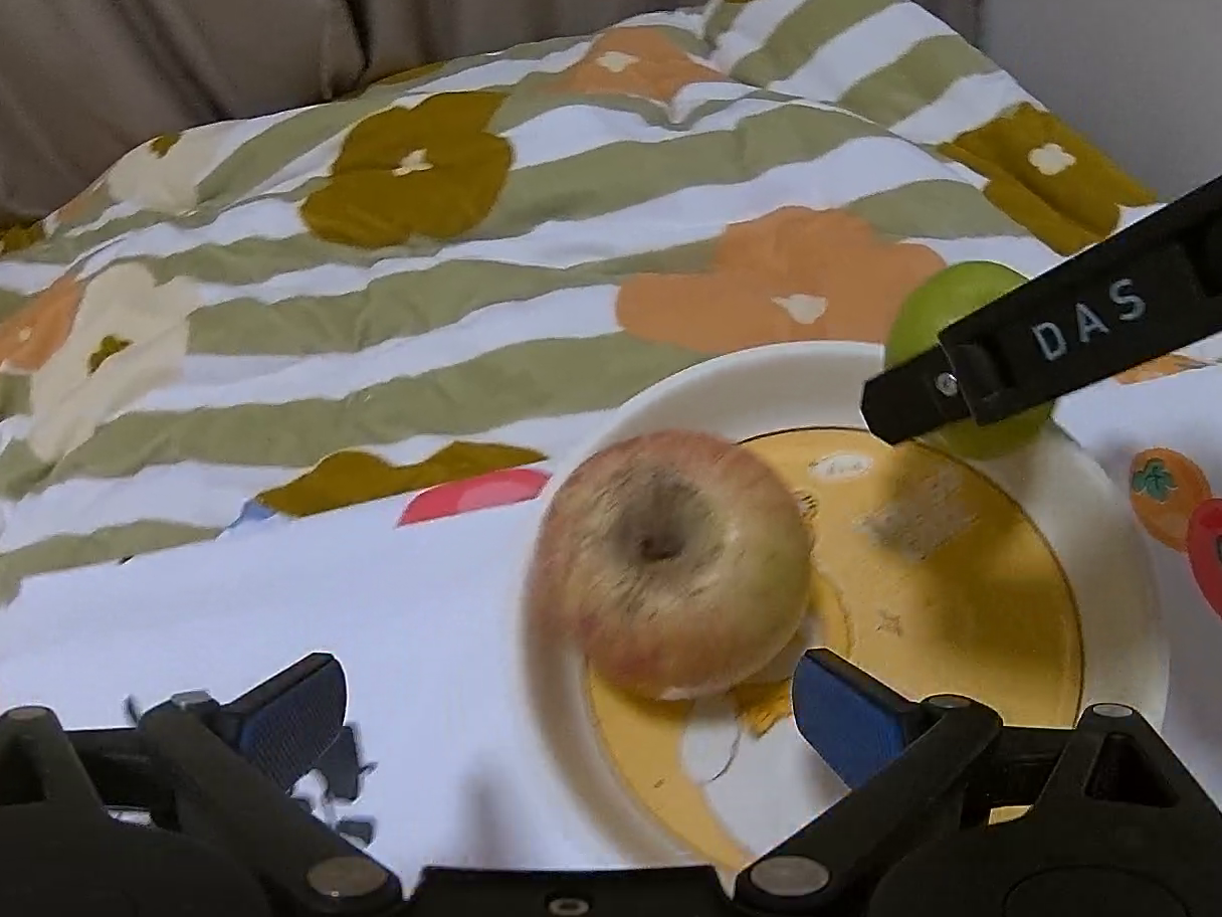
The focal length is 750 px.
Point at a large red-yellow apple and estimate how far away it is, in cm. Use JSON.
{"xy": [670, 553], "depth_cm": 18.1}
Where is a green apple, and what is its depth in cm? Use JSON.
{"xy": [967, 285], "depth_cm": 17.0}
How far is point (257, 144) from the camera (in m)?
0.891
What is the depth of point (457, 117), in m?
0.767
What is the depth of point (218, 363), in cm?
66.0
